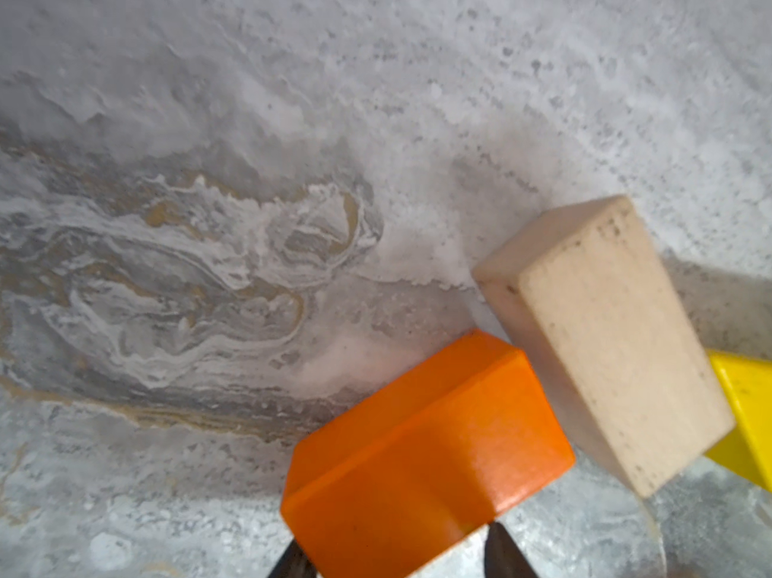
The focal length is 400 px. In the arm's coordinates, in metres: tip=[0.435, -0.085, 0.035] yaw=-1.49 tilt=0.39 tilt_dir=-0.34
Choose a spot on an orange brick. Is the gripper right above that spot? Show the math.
Orange brick: at (412, 471)
Going straight down, the gripper lands at: (400, 540)
Offset right in the image ~ 0.000 m
Offset up in the image ~ 0.024 m
Image right, in the arm's axes = (cos(yaw), sin(yaw)) = (cos(-1.49), sin(-1.49)) = (0.081, -0.997)
Image up, in the arm's axes = (-sin(yaw), cos(yaw)) = (0.997, 0.081)
Move = offset right * image right + offset up * image up = 0.000 * (0.081, -0.997) + 0.024 * (0.997, 0.081) = (0.024, 0.002) m
Target = tip + move = (0.435, -0.085) + (0.024, 0.002) = (0.459, -0.083) m
Distance to move = sqrt(0.024**2 + 0.002**2) = 0.024 m
Lined up (within 0.02 m)? 0.024 >= 0.02, so no
